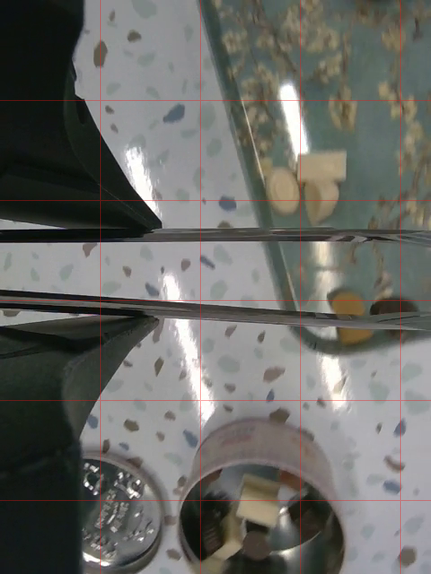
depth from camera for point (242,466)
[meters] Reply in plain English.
Its depth is about 0.327 metres.
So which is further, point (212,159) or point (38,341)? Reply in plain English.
Point (212,159) is farther.
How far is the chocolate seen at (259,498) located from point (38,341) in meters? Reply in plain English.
Looks like 0.310 metres.
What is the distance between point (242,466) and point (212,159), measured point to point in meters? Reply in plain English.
Roughly 0.281 metres in a straight line.
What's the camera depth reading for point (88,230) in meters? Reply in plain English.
Roughly 0.127 metres from the viewpoint.
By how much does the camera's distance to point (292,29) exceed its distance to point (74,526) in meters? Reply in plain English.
Around 0.237 metres, I think.
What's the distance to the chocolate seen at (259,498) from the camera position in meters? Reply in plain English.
Depth: 0.313 metres.
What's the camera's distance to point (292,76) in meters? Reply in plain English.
0.275 metres from the camera.
